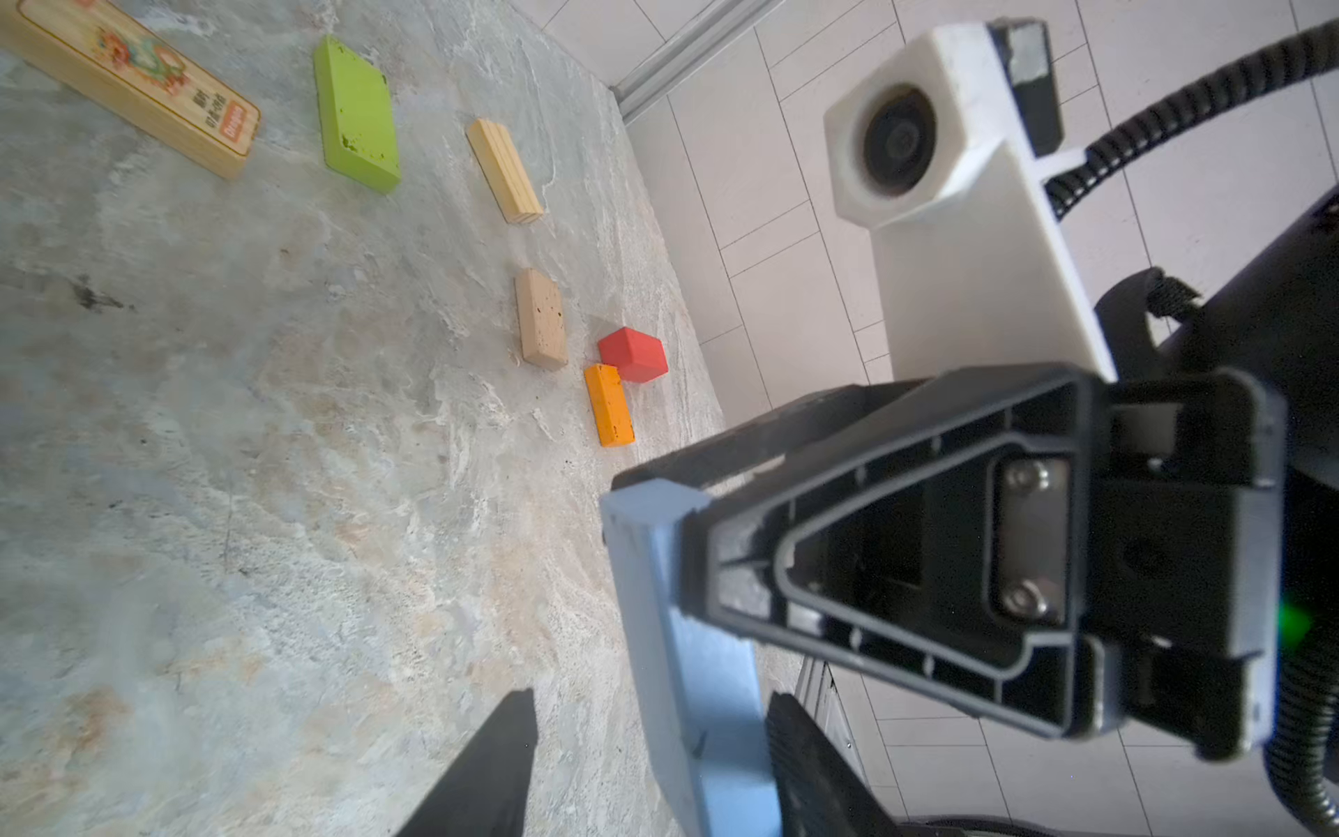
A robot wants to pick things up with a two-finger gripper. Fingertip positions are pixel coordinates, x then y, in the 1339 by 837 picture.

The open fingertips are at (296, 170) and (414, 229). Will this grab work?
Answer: No

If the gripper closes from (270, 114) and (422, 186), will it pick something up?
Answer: Yes

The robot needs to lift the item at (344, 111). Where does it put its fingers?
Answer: [[292, 87], [401, 151]]

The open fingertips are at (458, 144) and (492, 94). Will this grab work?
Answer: No

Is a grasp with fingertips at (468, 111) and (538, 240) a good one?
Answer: Yes

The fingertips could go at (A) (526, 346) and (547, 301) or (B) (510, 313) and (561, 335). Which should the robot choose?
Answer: B

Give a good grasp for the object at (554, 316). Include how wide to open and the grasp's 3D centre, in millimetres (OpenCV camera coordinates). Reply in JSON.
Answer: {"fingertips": [[499, 308], [570, 339]], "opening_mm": 66, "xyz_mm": [-75, -77, 322]}

